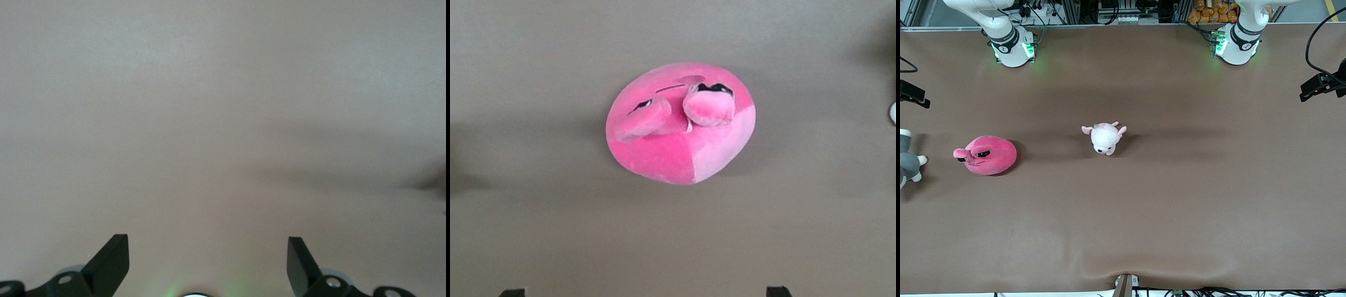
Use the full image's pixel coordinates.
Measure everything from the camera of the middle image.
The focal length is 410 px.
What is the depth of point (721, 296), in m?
0.644
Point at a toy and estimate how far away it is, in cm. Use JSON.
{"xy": [682, 122], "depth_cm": 42.9}
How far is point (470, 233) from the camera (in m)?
0.645
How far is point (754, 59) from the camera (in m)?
0.563
